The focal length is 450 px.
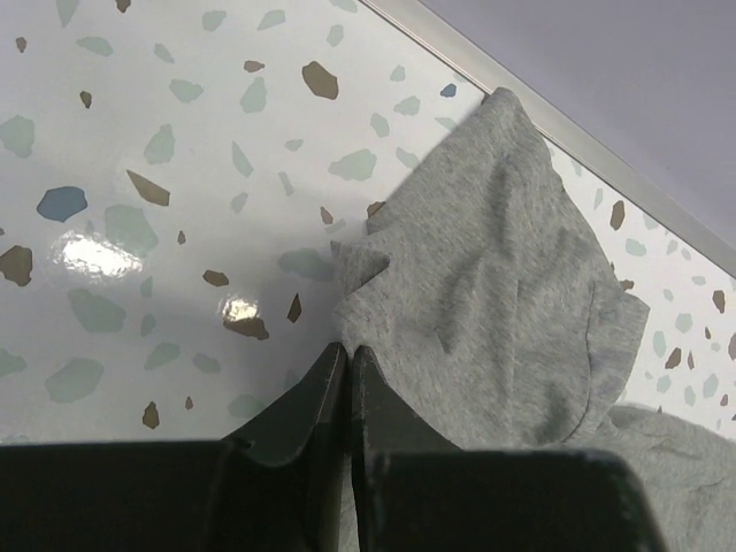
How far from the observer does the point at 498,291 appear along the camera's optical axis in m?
0.231

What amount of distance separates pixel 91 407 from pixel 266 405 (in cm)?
6.5

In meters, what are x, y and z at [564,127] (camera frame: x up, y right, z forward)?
(0.095, 0.117, 0.276)

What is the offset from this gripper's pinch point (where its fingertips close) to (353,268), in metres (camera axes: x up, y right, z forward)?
(0.029, -0.001, 0.031)

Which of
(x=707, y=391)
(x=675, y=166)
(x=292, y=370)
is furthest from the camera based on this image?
(x=707, y=391)

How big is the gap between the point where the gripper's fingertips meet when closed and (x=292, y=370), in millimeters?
59

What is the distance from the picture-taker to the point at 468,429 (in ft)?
0.727

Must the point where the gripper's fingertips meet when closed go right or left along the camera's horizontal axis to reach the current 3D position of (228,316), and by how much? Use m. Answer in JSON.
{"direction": "left", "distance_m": 0.053}

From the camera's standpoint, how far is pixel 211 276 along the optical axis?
18.4 centimetres

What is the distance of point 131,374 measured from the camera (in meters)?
0.171

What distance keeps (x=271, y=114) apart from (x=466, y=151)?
0.100 meters

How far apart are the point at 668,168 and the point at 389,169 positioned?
0.206 m

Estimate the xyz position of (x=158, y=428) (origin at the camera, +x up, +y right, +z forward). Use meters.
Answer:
(-0.058, -0.086, 0.175)

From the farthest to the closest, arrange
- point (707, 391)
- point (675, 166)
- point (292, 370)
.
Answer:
point (707, 391), point (675, 166), point (292, 370)

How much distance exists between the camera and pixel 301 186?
20.0 centimetres

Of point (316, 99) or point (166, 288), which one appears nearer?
point (166, 288)

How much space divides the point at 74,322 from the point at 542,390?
0.717 feet

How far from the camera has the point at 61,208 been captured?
162mm

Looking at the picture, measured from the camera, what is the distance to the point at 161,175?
0.176m

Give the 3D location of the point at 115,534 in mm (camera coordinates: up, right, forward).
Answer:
(-17, -17, 29)

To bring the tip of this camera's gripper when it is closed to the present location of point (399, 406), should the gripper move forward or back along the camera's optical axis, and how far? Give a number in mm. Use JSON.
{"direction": "back", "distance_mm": 55}

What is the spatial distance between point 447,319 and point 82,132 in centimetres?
17.2

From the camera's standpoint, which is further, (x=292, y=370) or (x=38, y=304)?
(x=292, y=370)

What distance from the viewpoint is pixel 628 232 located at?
0.293 m

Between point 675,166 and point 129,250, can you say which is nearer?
point 129,250

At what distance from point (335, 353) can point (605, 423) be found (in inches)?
8.34

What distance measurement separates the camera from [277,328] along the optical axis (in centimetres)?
19.5
